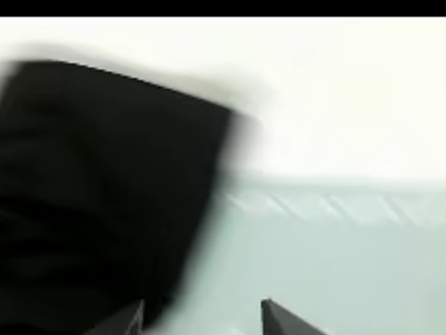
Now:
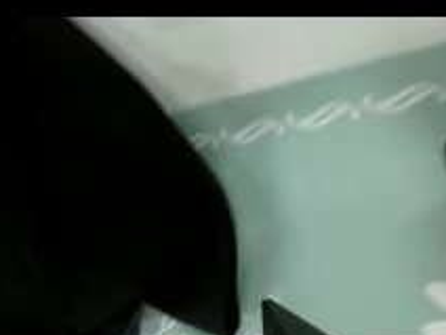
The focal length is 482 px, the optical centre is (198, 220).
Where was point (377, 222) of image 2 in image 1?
out of view
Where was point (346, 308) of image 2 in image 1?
out of view
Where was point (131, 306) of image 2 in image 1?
on the gripper
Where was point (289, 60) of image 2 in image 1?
[425, 158]
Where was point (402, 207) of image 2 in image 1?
out of view
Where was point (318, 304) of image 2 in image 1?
out of view
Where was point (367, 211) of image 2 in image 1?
out of view
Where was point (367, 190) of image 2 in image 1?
out of view
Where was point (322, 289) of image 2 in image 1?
out of view
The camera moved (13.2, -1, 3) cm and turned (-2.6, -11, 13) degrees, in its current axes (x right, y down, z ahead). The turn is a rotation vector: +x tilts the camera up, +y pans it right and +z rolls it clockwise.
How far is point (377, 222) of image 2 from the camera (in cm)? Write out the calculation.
In image 1: out of view, so can't triangulate
Depth ≈ 23.2 cm
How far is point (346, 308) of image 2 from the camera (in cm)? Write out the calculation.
In image 1: out of view, so can't triangulate
Depth ≈ 25.4 cm
